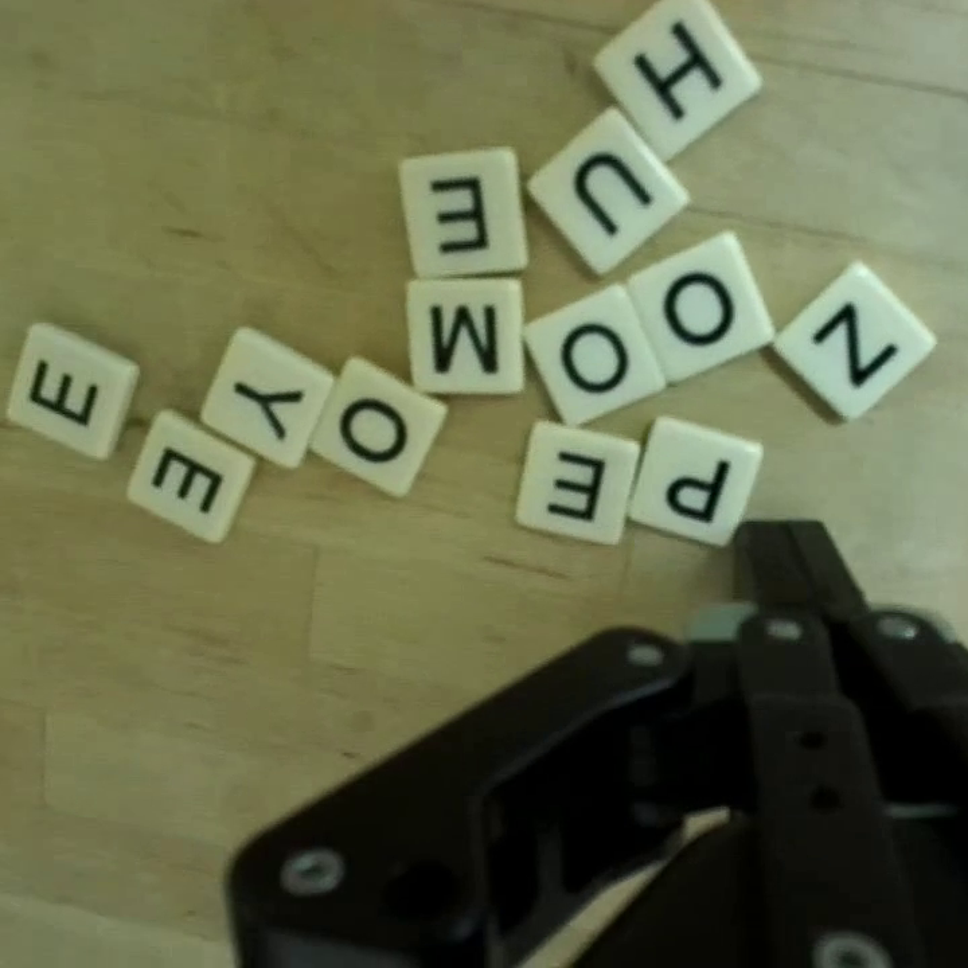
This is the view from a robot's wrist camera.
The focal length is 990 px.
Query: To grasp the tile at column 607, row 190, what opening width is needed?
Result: 2 cm.
